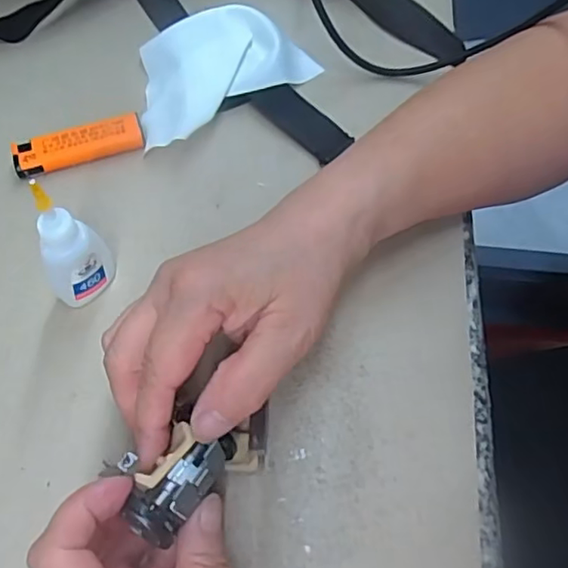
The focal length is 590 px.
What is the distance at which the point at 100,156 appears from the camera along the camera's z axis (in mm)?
350

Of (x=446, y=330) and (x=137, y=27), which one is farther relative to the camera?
(x=137, y=27)

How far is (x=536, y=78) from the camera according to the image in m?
0.30

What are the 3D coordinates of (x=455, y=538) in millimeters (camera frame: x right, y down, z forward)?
(70, 107, 264)

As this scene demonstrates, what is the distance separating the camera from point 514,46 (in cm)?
34.0

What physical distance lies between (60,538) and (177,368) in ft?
0.23

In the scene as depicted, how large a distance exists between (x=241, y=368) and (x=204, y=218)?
13.7cm

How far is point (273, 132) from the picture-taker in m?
0.36

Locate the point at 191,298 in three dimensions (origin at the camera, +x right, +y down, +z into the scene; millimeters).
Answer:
(-36, 5, 223)

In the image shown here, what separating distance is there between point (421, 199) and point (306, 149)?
93 millimetres

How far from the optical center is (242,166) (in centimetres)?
35.1

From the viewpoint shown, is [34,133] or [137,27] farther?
[137,27]

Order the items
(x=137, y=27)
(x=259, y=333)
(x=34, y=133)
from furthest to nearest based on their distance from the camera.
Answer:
(x=137, y=27) → (x=34, y=133) → (x=259, y=333)

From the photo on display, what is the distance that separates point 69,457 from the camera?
27.0 centimetres

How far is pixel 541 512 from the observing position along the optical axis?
0.40 meters

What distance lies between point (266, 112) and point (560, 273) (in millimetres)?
283

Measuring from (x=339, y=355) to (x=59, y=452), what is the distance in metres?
0.14

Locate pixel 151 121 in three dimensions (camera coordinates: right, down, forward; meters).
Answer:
(-0.085, -0.102, 0.359)

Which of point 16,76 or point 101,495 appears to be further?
point 16,76

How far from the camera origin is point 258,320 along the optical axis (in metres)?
0.23

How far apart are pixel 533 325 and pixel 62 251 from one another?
0.47m

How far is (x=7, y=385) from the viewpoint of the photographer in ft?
0.94

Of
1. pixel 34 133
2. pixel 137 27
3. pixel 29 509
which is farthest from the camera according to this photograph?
pixel 137 27
